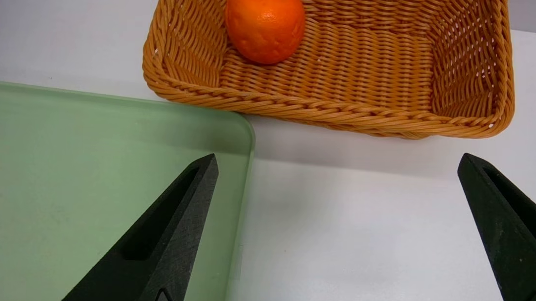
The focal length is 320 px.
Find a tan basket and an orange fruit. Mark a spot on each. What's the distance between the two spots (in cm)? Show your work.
Tan basket: pixel (397, 71), depth ≈ 34.2 cm
Orange fruit: pixel (264, 22), depth ≈ 27.2 cm
Offset in the image plane ≈ 13.5 cm
Depth offset = 34.2 - 27.2 = 7.0 cm
Total distance = √(offset in the image plane² + depth offset²) = √(13.5² + 7.0²) = 15.2 cm
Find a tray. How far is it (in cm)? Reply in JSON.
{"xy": [93, 150], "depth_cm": 30.7}
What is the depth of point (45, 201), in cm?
29.0
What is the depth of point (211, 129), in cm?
31.7
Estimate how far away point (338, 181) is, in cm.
32.0
